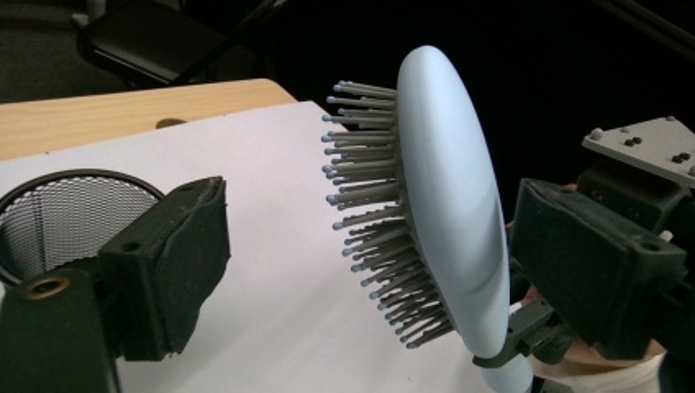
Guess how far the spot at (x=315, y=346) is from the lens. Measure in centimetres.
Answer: 31.1 centimetres
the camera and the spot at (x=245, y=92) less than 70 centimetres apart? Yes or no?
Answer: yes
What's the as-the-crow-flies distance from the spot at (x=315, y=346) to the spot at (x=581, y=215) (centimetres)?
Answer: 27.7 centimetres
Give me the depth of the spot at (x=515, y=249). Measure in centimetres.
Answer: 10.0 centimetres
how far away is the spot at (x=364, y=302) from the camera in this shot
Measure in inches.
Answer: 14.6 inches
